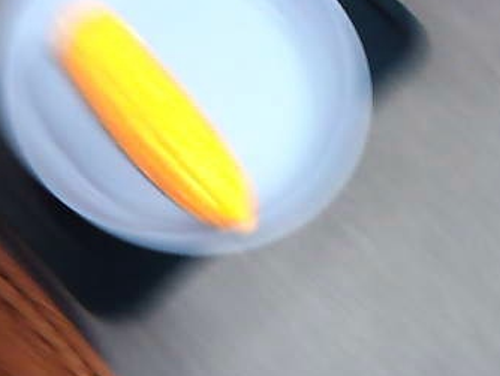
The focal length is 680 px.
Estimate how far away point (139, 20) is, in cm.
41.3
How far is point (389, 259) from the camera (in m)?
0.39
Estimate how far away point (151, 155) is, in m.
0.36
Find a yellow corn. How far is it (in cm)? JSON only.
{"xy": [138, 101], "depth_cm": 35.8}
